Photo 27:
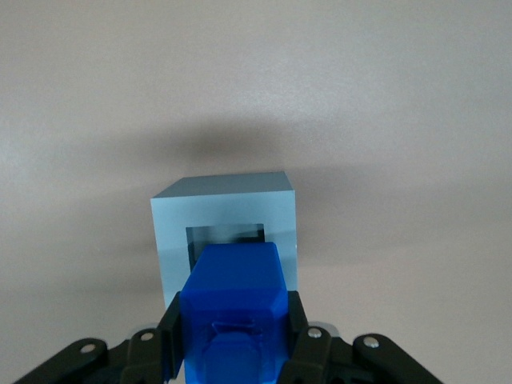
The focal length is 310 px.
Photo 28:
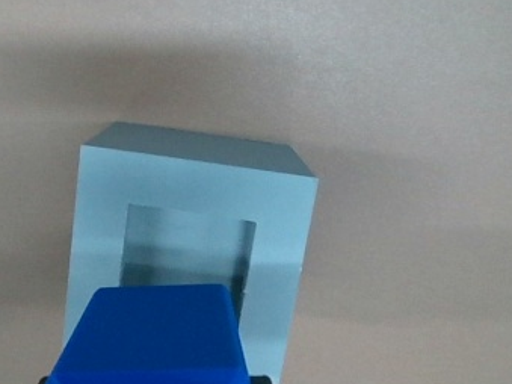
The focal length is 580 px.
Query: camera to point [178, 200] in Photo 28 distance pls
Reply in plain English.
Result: Approximately 22.6 centimetres.
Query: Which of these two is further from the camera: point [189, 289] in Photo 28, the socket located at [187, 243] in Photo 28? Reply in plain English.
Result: The socket located at [187, 243] in Photo 28, by depth.
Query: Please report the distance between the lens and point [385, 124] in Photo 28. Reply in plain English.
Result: Its depth is about 30.4 centimetres.
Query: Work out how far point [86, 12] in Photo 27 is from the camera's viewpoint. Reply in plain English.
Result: That's 24.3 centimetres.
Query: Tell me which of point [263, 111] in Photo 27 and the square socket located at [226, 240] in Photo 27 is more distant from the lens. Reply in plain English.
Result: Point [263, 111] in Photo 27 is further.
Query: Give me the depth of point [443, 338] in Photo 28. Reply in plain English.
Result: That's 33.4 centimetres.
